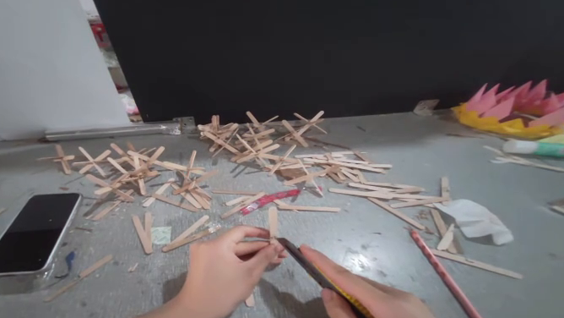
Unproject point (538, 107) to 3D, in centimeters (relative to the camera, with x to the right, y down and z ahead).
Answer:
(52.5, -13.1, 73.9)

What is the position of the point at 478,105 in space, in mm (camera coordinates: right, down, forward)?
(389, -137, 693)

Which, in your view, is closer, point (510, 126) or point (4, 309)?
point (4, 309)

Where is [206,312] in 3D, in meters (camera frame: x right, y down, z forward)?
(-0.068, 0.188, 0.212)

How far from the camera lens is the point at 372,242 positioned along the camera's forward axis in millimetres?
376

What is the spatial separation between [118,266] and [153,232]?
7.5cm

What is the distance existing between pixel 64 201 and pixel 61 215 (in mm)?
33

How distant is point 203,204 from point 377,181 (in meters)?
0.30

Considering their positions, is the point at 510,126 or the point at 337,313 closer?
the point at 337,313

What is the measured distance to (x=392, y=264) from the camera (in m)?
0.35

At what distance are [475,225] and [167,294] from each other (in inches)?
16.70

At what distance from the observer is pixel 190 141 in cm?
57.5

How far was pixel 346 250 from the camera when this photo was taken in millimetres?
359

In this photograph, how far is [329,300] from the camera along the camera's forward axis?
0.24m

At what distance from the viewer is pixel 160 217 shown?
364 millimetres

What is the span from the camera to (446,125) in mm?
707

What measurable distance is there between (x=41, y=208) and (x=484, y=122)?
2.790 ft

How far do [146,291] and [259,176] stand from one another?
0.978ft

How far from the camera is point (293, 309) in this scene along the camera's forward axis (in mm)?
274

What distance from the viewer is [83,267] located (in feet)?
0.89

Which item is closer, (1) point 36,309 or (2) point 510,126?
(1) point 36,309
